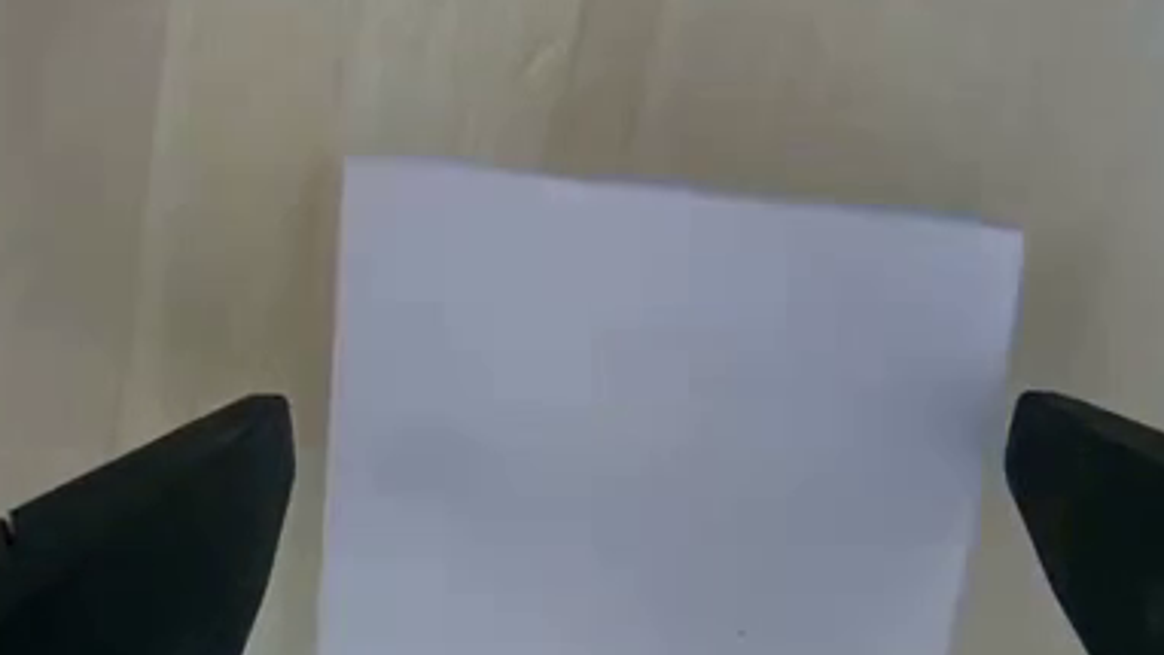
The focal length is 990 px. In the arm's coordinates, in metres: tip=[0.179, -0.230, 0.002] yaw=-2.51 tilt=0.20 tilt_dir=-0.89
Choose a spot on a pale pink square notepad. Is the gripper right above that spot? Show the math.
Pale pink square notepad: at (665, 479)
Where the gripper would land: (642, 447)
Offset right in the picture ≈ 0.003 m
Offset up in the picture ≈ -0.003 m
Picture right, in the arm's axes = (cos(yaw), sin(yaw)) = (cos(-2.51), sin(-2.51)) = (-0.807, -0.590)
Picture up, in the arm's axes = (-sin(yaw), cos(yaw)) = (0.590, -0.807)
Move = offset right × picture right + offset up × picture up = 0.003 × (-0.807, -0.590) + (-0.003) × (0.590, -0.807) = (-0.004, 0.001) m
Goal = tip + move = (0.179, -0.230) + (-0.004, 0.001) = (0.175, -0.229) m
Length of the move = √((-0.004)² + 0.001²) = 0.004 m
Lined up (within 0.02 m)? 0.004 < 0.02, so yes
